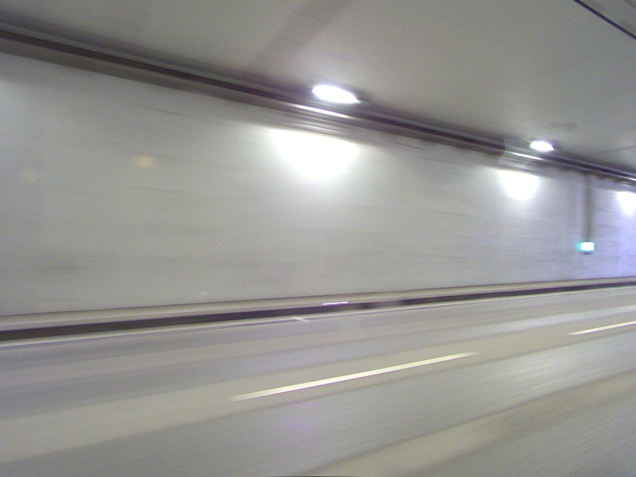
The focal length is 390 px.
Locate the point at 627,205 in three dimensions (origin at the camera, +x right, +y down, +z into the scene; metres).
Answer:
(14.80, -1.50, 18.82)

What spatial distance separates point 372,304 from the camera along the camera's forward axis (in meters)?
8.99

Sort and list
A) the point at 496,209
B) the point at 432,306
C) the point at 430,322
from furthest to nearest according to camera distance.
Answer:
the point at 496,209 → the point at 432,306 → the point at 430,322

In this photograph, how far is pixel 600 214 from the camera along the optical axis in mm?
17432

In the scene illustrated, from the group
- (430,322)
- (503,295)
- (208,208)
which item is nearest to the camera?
(430,322)

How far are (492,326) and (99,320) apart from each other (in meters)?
7.29

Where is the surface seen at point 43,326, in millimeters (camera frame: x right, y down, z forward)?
(-4675, 1446, 6629)

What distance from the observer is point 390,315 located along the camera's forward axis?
8426 millimetres

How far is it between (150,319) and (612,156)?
17857 mm

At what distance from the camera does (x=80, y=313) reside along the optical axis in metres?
7.13

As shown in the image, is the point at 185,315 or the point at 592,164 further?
the point at 592,164

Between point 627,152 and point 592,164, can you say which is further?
point 592,164

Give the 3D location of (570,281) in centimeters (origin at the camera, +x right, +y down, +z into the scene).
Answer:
(938, 154, 1458)

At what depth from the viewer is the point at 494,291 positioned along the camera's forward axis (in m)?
11.6

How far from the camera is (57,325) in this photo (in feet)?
22.1

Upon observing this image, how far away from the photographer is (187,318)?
7.27m

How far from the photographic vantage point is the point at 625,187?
61.6 ft

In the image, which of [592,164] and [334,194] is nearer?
[334,194]

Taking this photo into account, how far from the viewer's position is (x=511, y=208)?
555 inches

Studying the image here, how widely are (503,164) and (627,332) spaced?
8210 millimetres

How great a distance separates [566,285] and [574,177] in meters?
5.53

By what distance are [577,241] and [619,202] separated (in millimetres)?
4213

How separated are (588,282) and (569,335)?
948 centimetres
